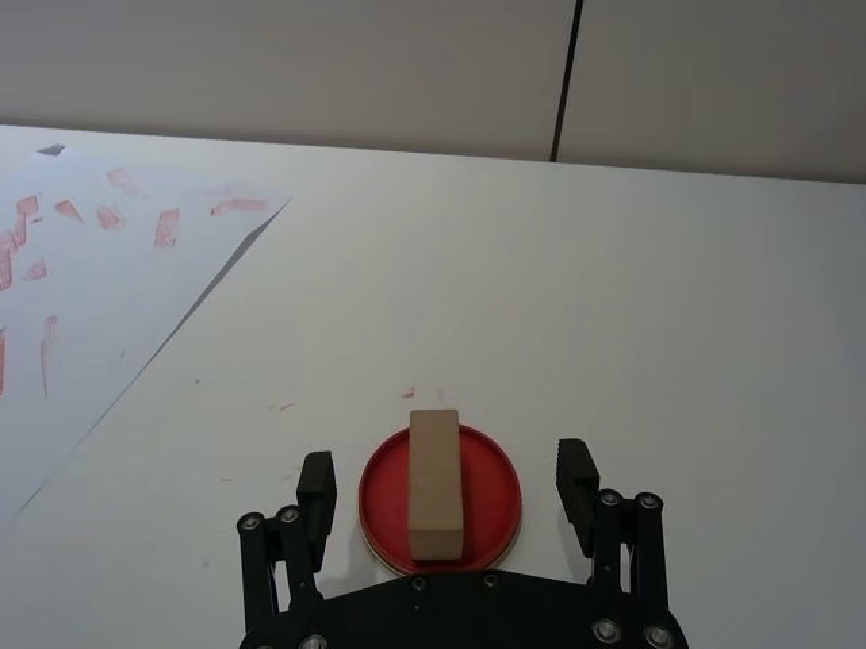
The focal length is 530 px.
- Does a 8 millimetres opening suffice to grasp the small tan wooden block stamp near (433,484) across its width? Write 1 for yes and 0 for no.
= 0
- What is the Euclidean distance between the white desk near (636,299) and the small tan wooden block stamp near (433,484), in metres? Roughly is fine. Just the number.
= 0.17
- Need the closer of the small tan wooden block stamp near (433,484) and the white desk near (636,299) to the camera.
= small tan wooden block stamp
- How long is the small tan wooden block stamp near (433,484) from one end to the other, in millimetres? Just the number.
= 53
